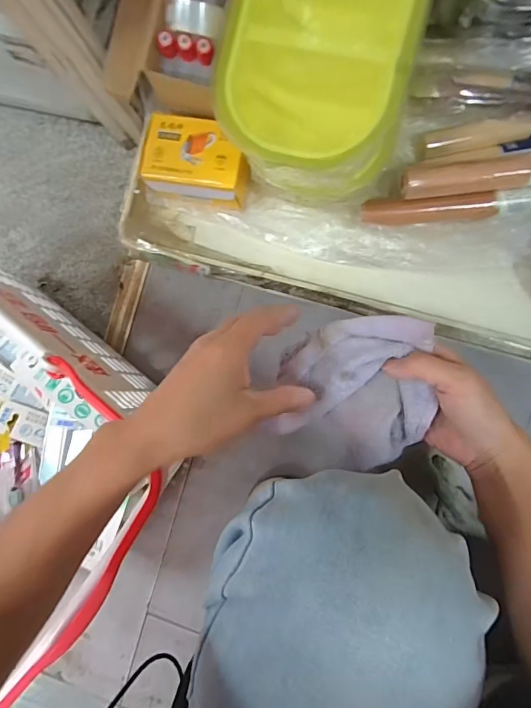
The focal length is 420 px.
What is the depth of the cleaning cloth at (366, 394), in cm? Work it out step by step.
Endpoints: (277, 418), (435, 417)
Physical size ~ 13.4 cm
Apparent size = sqrt((435 - 277)**2 + (418 - 417)**2) = 158 px
Distance from the camera = focal length * physical size / apparent size = 420 * 13.4 / 158 = 35.6 cm
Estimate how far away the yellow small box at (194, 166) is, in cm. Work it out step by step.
Endpoints: (142, 145), (250, 171)
Physical size ~ 10.7 cm
Apparent size = sqrt((250 - 142)**2 + (171 - 145)**2) = 111 px
Distance from the camera = focal length * physical size / apparent size = 420 * 10.7 / 111 = 40.5 cm
